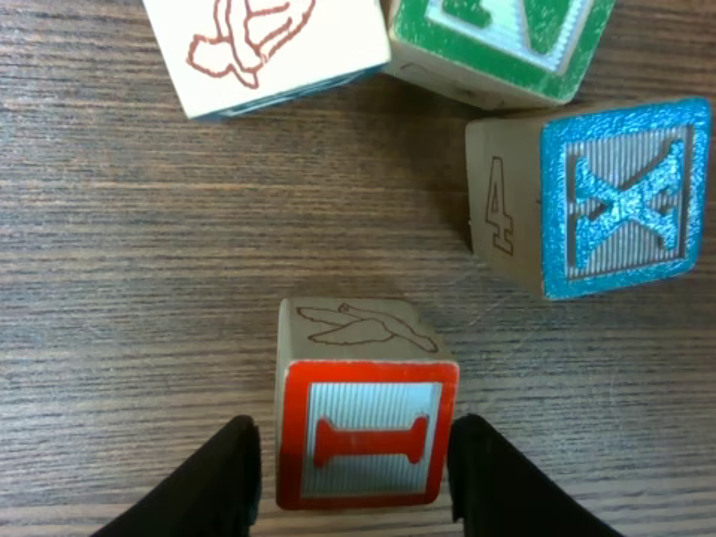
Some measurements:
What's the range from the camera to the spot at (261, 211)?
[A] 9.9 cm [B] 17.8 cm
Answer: [A]
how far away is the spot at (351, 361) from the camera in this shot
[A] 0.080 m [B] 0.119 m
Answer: [A]
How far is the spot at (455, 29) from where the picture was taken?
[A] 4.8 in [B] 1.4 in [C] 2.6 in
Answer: [C]
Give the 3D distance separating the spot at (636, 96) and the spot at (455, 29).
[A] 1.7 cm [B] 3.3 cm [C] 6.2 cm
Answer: [C]
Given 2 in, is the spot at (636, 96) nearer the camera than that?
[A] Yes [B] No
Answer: [B]
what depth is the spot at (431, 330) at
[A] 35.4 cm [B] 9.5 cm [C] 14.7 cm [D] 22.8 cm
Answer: [B]
